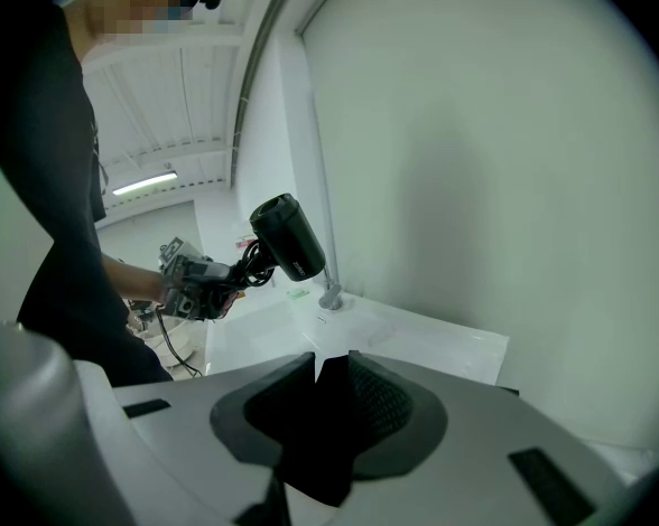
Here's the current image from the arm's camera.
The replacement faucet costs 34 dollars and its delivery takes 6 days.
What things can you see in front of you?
I can see a person in dark clothes, a black hair dryer with a coiled cord, a white sink with a faucet, and a ceiling light.
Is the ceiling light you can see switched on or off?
The ceiling light is switched on.
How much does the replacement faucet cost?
The replacement faucet costs 34 dollars.
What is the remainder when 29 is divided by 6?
The remainder is 5.
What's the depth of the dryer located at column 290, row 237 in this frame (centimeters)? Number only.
24.6
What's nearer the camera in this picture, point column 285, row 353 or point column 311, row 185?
point column 285, row 353
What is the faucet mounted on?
The faucet is mounted on the white sink.
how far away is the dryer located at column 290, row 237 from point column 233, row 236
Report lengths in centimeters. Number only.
157.8
